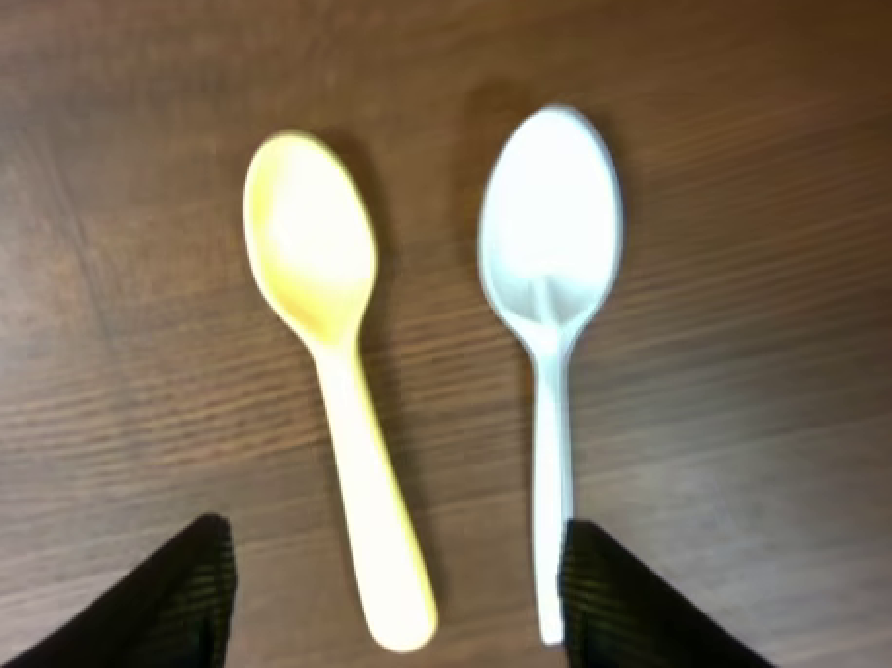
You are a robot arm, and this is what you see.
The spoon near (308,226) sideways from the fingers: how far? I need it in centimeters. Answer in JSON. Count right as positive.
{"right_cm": -2.3}
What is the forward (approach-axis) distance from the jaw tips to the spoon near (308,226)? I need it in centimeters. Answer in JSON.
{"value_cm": 8.9}
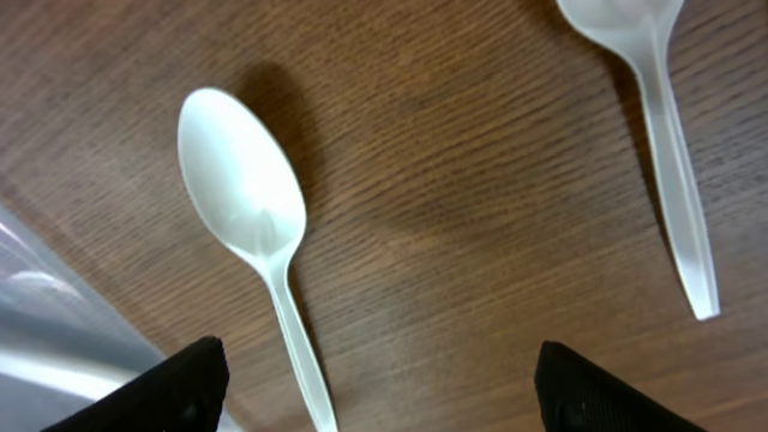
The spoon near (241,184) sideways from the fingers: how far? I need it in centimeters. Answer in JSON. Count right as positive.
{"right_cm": -4.5}
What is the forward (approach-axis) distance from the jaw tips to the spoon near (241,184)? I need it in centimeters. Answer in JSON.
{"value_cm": 4.7}
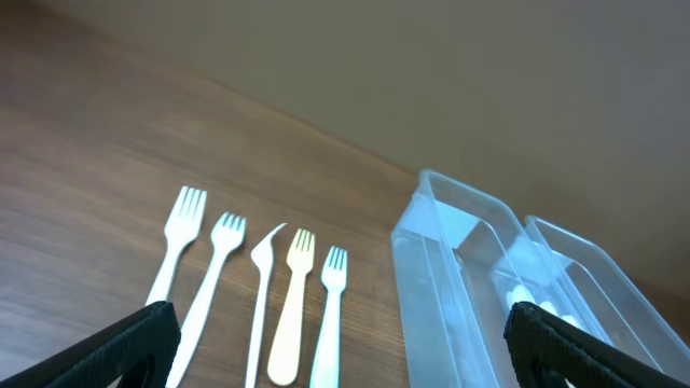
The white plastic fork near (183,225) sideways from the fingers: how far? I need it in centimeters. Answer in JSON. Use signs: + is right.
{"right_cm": -14.9}
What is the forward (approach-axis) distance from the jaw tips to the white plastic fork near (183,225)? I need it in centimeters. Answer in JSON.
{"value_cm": 20.5}
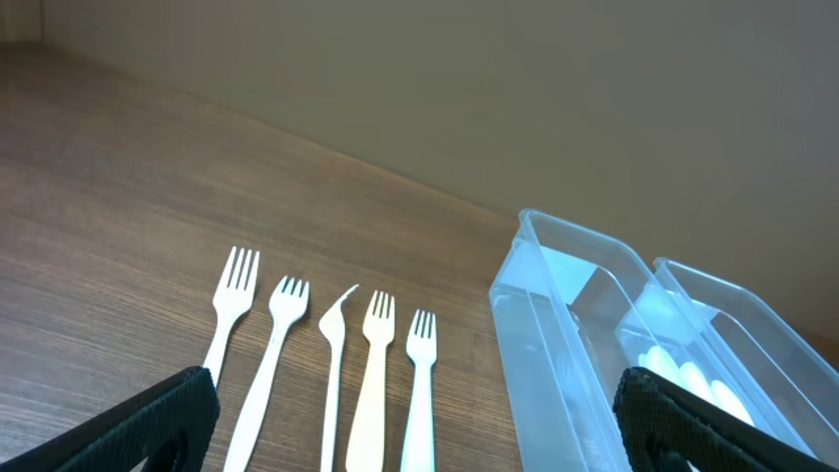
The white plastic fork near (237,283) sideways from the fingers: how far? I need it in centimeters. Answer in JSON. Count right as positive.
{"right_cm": -14.3}
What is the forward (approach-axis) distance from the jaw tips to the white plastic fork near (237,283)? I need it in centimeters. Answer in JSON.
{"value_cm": 21.2}
